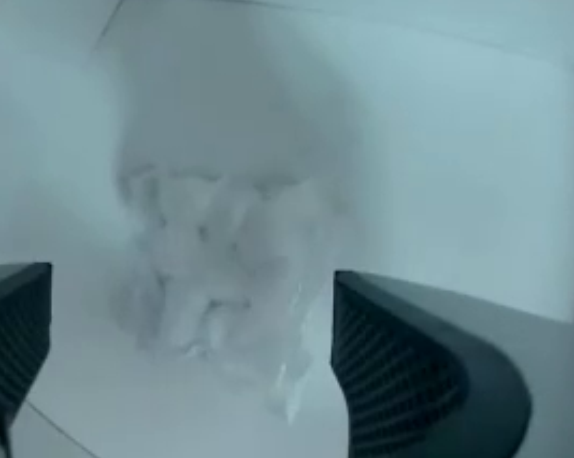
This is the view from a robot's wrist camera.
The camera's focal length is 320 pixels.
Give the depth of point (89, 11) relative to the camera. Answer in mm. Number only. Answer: 147
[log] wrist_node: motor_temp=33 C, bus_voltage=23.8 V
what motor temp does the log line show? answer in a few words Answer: 33 C
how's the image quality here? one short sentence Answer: it's soft and a bit blurry, with a cool bluish-green tint.
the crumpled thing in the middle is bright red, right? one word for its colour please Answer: whitish
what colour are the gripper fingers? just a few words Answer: black or very dark
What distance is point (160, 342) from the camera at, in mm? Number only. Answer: 157
